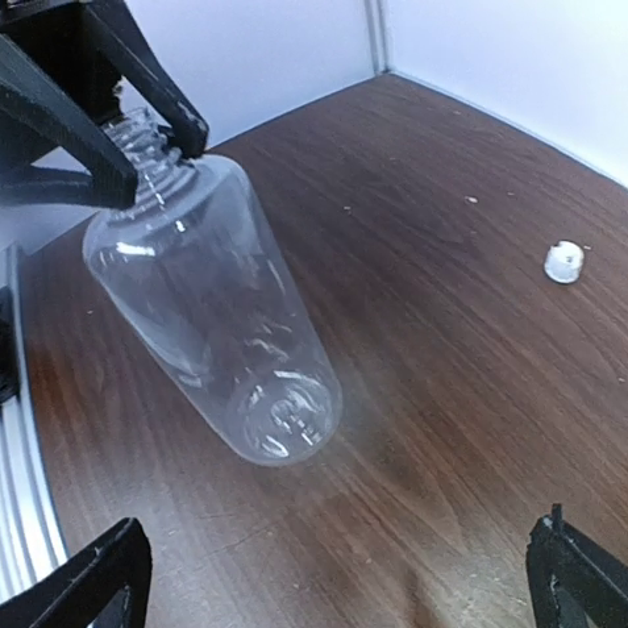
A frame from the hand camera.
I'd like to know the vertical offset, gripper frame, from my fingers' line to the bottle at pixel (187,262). The bottle at pixel (187,262) is 47 mm up.
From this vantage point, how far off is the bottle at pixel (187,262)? That's 136 mm.
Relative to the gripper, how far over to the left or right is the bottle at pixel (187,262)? Something like 48 mm left.
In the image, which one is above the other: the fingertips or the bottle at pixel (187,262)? The bottle at pixel (187,262) appears above the fingertips in the image.
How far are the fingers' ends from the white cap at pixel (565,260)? approx 368 mm
